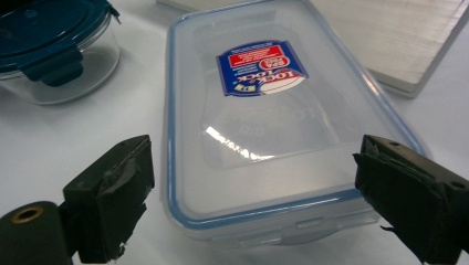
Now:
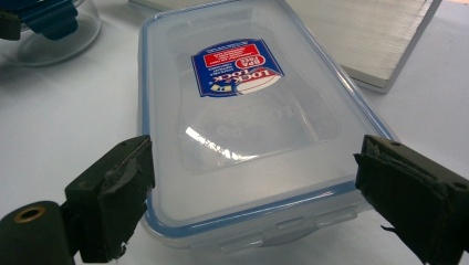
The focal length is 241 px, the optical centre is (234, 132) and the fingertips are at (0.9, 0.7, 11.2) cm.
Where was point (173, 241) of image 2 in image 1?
[194, 232]
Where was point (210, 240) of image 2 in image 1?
[231, 233]
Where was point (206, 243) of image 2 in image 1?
[227, 236]
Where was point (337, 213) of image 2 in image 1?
[358, 216]
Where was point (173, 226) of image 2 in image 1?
[194, 219]
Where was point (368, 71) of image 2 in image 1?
[396, 74]
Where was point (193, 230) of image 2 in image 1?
[213, 223]
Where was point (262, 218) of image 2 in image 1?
[279, 216]
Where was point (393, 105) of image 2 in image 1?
[422, 110]
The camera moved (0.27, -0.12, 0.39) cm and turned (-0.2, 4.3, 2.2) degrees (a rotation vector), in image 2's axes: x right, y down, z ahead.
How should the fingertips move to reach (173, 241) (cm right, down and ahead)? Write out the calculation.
In image 1: (194, 232)
Lens distortion: small
Corrected for the turn = (194, 232) rotated by (0.2, -4.3, -2.2) degrees = (179, 234)
Shift in y = 234 - 241 = -7 px, too small to triangulate
Estimated depth: about 10.0 cm
Right of the camera = (x - centre x) * depth / focal length = (173 - 234) * 10.0 / 241 = -2.5 cm
Down from the camera = (y - centre y) * depth / focal length = (241 - 132) * 10.0 / 241 = 4.5 cm
From the fingertips = (right, down, depth) - fingertips = (-2.5, 4.5, 10.0) - (0.9, 0.7, 11.2) = (-3.4, 3.8, -1.2) cm
Is that point where the fingertips would close? no
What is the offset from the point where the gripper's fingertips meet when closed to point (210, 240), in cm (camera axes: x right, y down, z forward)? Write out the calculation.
In image 1: (231, 233)
Lens distortion: small
Corrected for the turn = (231, 233) rotated by (0.2, -4.3, -2.2) degrees = (217, 233)
Shift in x = 217 - 210 = 7 px, too small to triangulate
Estimated depth: about 10.2 cm
Right of the camera = (x - centre x) * depth / focal length = (210 - 234) * 10.2 / 241 = -1.0 cm
Down from the camera = (y - centre y) * depth / focal length = (240 - 132) * 10.2 / 241 = 4.6 cm
From the fingertips = (right, down, depth) - fingertips = (-1.0, 4.6, 10.2) - (0.9, 0.7, 11.2) = (-1.9, 3.9, -1.0) cm
Is that point where the fingertips would close? no
